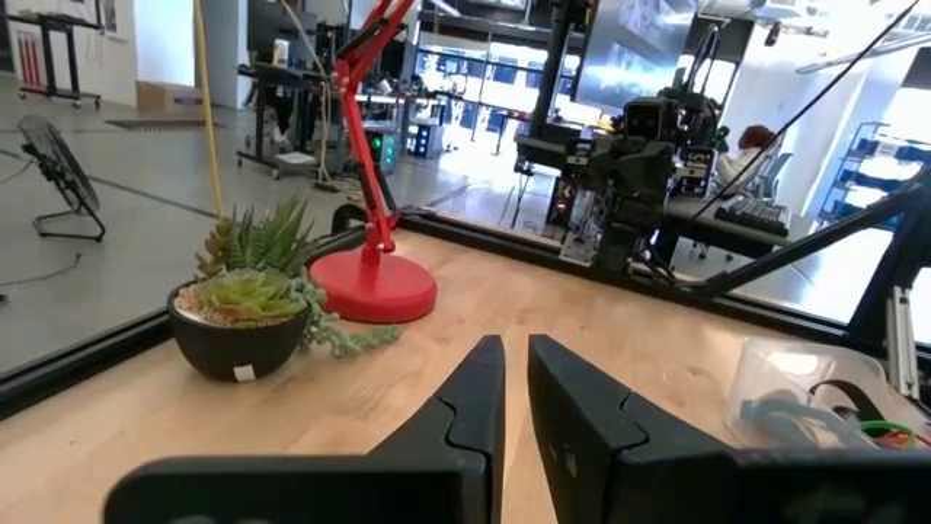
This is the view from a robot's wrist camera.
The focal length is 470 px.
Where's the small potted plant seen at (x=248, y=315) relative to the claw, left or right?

left

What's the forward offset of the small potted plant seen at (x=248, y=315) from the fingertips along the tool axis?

206 mm

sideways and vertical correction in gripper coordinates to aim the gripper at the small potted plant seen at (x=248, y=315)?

left 169 mm / down 91 mm

